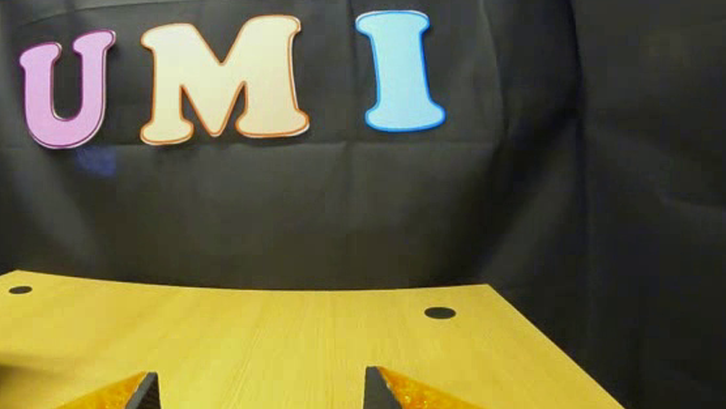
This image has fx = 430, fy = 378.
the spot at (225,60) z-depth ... 80.2 cm.
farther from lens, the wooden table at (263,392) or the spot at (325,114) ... The spot at (325,114).
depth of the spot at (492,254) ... 85.2 cm.
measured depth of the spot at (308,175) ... 81.8 cm.
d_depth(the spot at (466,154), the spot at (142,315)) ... 21.5 cm.
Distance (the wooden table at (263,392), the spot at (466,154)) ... 60.4 cm.
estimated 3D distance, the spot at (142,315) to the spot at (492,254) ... 67.0 cm.
